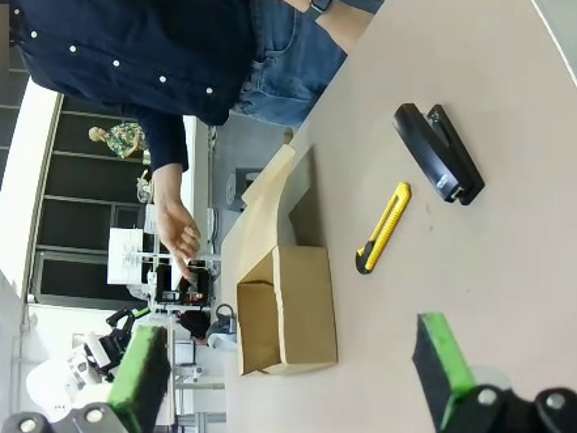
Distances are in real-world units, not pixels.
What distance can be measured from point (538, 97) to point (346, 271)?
393 millimetres

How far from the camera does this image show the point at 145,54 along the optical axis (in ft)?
2.590

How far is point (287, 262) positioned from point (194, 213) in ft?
4.792

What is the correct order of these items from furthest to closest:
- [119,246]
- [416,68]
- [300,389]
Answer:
[119,246] → [300,389] → [416,68]

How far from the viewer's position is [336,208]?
726 millimetres

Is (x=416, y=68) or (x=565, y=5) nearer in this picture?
(x=416, y=68)

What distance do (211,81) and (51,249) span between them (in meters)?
6.171

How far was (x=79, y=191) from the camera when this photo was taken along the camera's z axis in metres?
6.547

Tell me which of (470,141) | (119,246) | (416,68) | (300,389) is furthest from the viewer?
(119,246)

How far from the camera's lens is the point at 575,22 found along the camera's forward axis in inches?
45.35

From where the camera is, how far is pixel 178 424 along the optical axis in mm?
2546

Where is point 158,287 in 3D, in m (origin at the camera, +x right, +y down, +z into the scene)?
(-1.365, 0.757, 4.822)

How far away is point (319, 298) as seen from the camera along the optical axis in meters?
0.707

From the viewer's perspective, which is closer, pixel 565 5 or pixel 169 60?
pixel 169 60

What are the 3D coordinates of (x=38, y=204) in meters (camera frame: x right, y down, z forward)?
(-3.608, -0.141, 6.150)

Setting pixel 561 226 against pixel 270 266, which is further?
pixel 270 266

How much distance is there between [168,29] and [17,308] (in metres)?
5.856

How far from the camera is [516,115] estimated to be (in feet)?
1.272

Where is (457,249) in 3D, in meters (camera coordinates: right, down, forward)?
(0.172, 0.034, 0.459)

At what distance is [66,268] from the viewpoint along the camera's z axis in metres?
6.054

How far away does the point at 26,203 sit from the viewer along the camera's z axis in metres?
5.962

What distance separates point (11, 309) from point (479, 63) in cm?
594.5

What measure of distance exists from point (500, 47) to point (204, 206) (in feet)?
6.078
